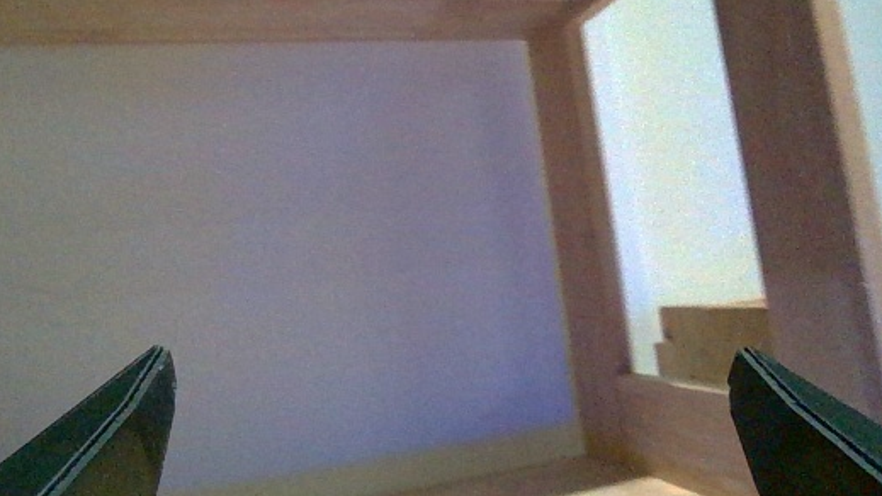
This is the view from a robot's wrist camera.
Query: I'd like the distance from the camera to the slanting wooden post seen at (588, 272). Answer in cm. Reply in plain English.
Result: The estimated depth of the slanting wooden post seen at (588, 272) from the camera is 60 cm.
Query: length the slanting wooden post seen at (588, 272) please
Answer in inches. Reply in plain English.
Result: The object referred to as the slanting wooden post seen at (588, 272) is roughly 15 in long.
